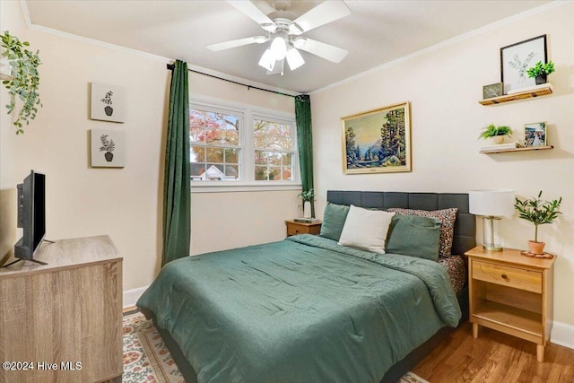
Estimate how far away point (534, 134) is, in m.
2.24
